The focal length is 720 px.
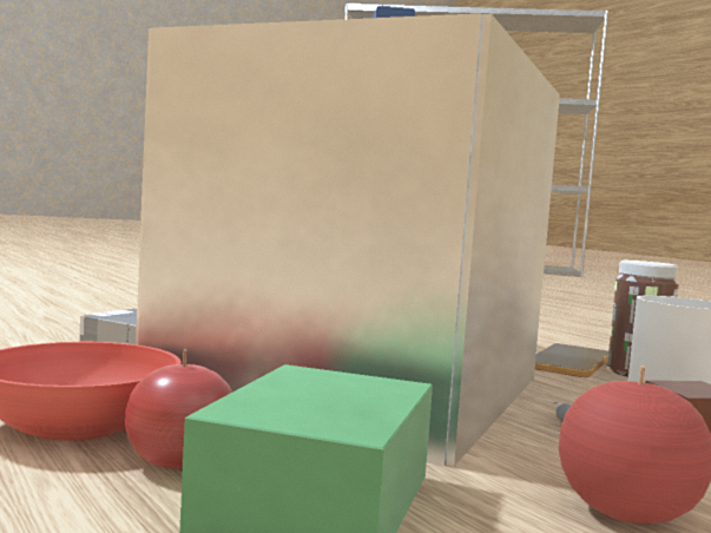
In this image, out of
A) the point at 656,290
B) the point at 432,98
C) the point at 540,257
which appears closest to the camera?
the point at 432,98

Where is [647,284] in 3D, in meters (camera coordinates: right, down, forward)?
(0.313, 0.020, 0.766)

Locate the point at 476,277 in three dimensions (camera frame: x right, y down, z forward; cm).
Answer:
(8.1, 0.7, 48.0)

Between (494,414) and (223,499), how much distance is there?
0.294m

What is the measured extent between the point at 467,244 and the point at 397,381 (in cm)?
9.8

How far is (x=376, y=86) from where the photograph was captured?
478mm

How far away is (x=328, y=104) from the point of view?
492 mm

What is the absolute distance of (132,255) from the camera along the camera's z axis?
1.857m

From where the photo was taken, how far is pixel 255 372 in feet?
1.729

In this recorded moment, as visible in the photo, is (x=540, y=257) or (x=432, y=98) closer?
(x=432, y=98)

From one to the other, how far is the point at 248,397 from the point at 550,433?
280 millimetres

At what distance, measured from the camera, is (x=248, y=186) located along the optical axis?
0.522 m

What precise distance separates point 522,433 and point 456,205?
204 mm

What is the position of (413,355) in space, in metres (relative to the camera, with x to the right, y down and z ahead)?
(0.038, 0.059, 0.477)

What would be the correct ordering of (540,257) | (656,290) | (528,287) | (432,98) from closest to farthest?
(432,98), (528,287), (540,257), (656,290)

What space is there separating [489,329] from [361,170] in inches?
6.08

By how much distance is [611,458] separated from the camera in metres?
0.377

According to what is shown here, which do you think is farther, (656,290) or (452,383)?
(656,290)

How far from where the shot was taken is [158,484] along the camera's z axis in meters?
0.412

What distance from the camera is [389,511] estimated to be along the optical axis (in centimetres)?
34.5

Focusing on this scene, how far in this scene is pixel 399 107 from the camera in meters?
0.472

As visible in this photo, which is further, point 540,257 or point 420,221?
point 540,257

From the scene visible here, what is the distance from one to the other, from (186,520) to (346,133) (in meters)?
0.266
